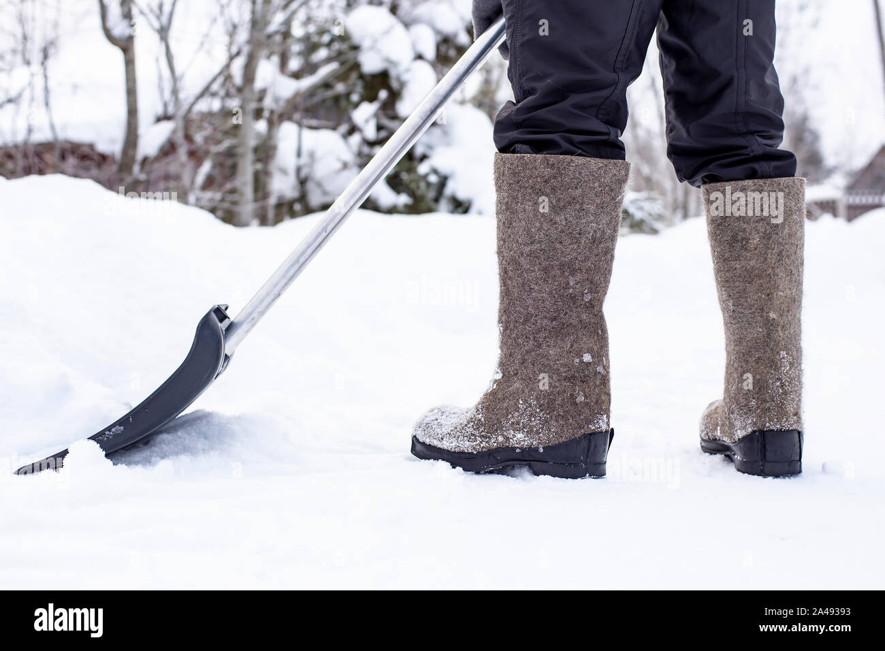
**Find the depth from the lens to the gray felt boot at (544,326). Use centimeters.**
Somewhere near 132.7 cm.

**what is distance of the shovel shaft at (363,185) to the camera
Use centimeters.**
I'd estimate 146.8 cm.

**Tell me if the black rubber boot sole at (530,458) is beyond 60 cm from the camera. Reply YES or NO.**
YES

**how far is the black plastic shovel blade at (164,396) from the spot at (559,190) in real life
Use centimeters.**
Around 65.3 cm, point to point.

